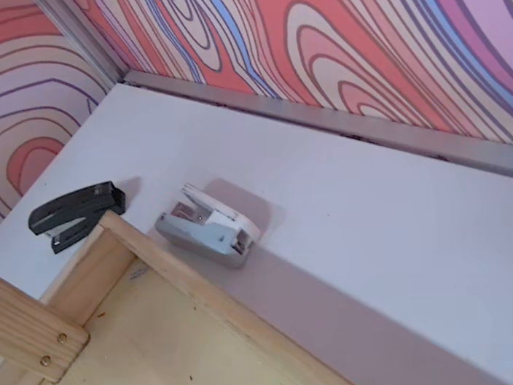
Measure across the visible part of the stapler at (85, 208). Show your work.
Actual size ≈ 10.0 cm
Edges: (39, 234), (121, 190)
Size in pixels = √((121 − 39)² + (234 − 190)²) = 93 px
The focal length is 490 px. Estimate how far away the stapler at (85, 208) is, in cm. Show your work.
Distance = focal length × actual size ÷ size in pixels = 490 × 10.0 ÷ 93 = 52.7 cm
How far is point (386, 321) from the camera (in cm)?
32.6
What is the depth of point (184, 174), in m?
0.535
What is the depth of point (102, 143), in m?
0.672
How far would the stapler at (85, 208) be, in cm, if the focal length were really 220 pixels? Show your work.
Distance = focal length × actual size ÷ size in pixels = 220 × 10.0 ÷ 93 = 23.7 cm
